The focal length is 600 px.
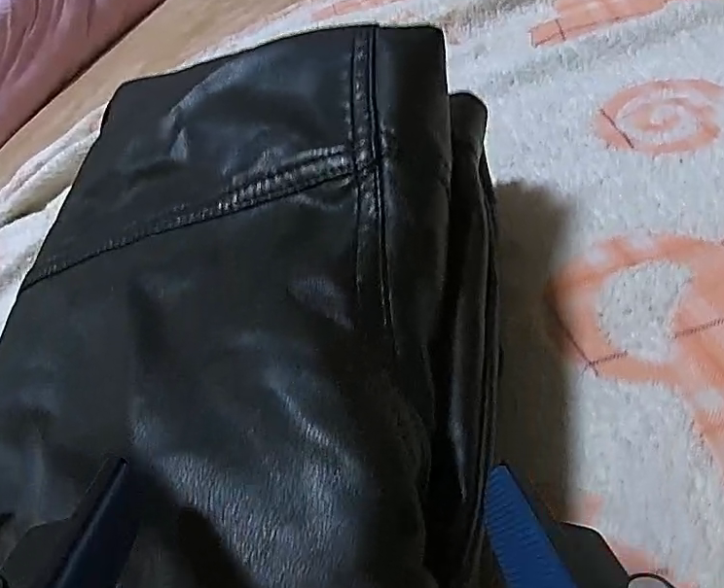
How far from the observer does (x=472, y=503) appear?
143 mm

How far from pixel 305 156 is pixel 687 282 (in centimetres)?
14.7

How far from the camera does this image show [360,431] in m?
0.132

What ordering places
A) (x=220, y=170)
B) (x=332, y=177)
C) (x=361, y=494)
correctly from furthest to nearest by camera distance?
1. (x=220, y=170)
2. (x=332, y=177)
3. (x=361, y=494)

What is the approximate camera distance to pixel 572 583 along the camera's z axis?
0.076 metres

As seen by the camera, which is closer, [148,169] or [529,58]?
[148,169]

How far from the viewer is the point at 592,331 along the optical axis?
0.674 ft

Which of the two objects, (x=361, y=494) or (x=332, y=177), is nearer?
(x=361, y=494)

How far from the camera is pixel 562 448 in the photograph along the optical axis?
18.1 cm

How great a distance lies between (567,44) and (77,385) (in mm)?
327

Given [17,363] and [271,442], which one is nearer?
[271,442]

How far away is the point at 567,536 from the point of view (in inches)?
3.48

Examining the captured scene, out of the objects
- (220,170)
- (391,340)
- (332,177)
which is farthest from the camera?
(220,170)

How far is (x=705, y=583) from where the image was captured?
0.435 feet

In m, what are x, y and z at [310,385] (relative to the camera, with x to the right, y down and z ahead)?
(-0.012, 0.022, 0.141)

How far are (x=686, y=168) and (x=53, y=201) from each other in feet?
1.828

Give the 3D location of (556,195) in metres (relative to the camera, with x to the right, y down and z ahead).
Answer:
(0.089, -0.045, 0.263)

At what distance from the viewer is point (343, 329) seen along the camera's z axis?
15.1 centimetres

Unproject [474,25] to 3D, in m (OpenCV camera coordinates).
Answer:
(0.083, -0.192, 0.394)

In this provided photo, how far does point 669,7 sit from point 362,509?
1.178ft

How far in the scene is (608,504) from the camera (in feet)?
0.531

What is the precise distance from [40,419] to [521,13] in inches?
15.24

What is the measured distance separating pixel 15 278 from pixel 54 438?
0.390 m
